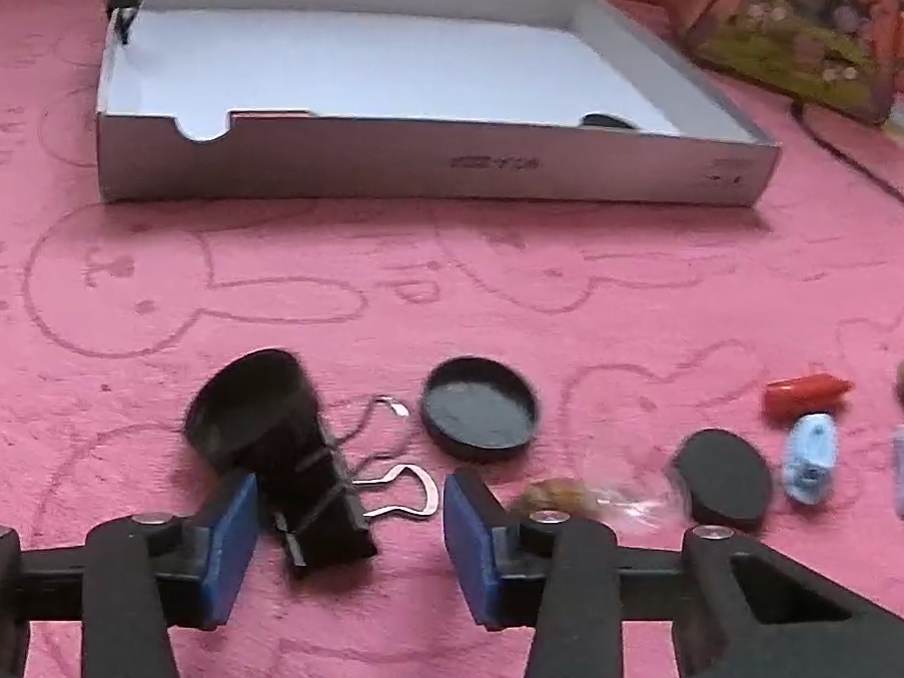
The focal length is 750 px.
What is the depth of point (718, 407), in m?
0.223
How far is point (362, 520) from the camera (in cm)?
16.4
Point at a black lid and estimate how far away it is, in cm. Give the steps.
Pixel: (479, 407)
Endpoints: (423, 394), (536, 425)
Apparent span = sqrt((536 - 423)^2 + (425 - 394)^2) = 117 px
Actual span ≈ 3.3 cm
Distance = focal length * actual span / apparent span = 750 * 3.3 / 117 = 21.2 cm
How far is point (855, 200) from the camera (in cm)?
36.4
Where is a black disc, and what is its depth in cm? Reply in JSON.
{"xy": [723, 475], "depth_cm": 19.1}
